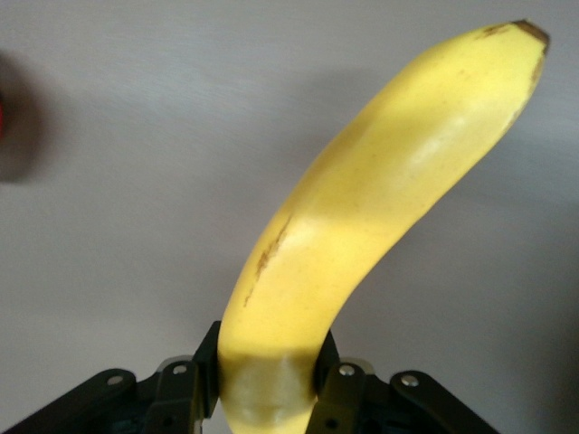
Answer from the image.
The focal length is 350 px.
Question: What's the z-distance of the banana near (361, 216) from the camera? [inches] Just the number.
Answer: 4.2

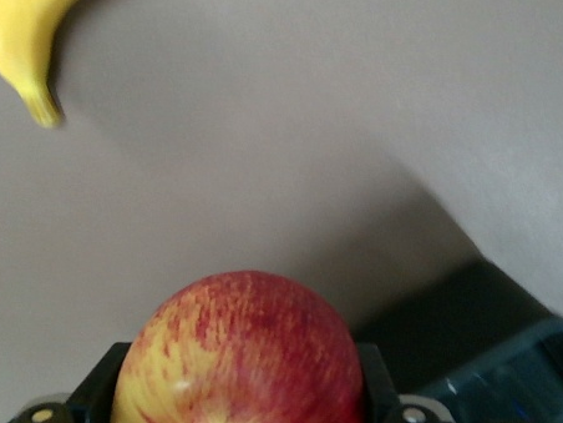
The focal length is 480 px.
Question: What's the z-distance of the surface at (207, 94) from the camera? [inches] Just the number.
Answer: 12.7

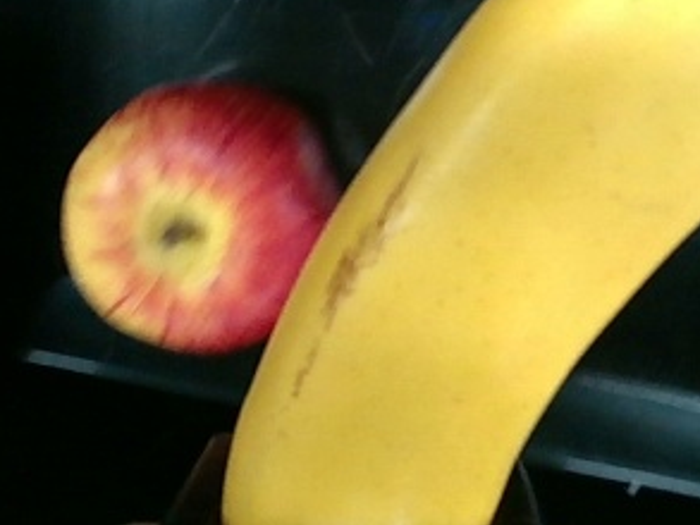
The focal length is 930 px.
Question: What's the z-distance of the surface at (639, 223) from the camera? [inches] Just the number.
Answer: 4.2

